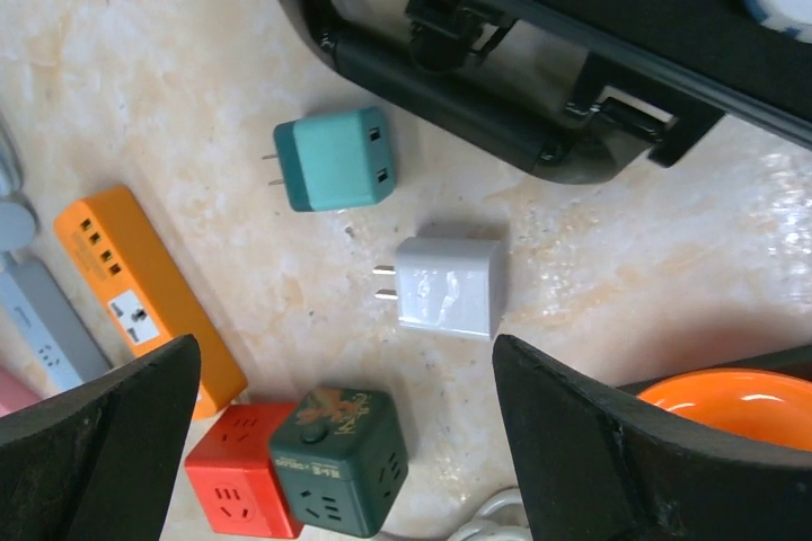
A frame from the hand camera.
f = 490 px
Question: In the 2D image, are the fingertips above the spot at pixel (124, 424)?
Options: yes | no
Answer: yes

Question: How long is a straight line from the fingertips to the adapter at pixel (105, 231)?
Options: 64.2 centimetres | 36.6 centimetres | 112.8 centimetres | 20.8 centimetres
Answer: 20.8 centimetres

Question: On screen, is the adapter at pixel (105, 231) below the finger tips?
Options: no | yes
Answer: no

